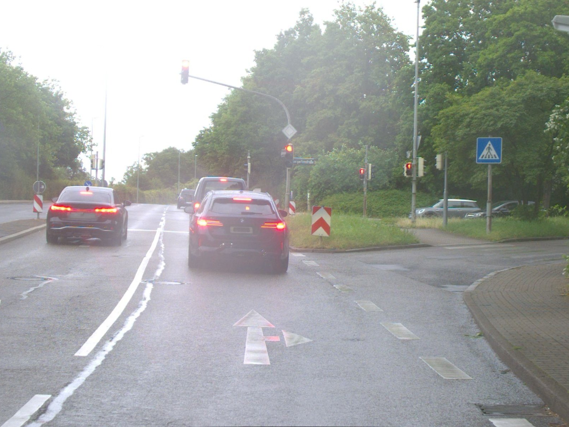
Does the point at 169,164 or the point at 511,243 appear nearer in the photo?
the point at 169,164

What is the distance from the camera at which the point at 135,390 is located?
9.48 m

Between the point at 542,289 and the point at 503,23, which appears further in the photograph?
the point at 503,23

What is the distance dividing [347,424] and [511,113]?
110 feet

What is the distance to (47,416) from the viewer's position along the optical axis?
838cm

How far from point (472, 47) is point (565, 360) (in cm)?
6577

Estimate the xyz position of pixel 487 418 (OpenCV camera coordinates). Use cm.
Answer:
(144, 144, 863)

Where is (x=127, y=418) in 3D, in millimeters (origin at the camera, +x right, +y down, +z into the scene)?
(-1088, 1404, 8419)

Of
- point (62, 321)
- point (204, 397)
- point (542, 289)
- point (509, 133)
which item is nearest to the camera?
point (204, 397)

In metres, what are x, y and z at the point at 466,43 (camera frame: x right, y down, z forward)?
(11.03, -10.21, 73.59)

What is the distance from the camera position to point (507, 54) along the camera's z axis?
66.4 meters

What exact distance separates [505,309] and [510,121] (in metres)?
25.0

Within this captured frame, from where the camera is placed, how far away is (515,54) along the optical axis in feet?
245

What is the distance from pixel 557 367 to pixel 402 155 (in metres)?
64.1

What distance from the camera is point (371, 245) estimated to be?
3175 centimetres

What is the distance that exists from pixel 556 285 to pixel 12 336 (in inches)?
453

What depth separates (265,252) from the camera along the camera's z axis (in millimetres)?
22328

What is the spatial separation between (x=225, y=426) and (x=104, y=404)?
123 cm

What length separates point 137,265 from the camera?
22.9 m

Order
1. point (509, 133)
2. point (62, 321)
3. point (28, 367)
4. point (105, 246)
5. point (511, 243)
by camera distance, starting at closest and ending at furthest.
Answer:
point (28, 367) < point (62, 321) < point (105, 246) < point (511, 243) < point (509, 133)

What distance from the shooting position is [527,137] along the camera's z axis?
44033 mm

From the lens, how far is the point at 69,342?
39.8 feet

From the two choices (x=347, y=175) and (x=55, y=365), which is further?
(x=347, y=175)
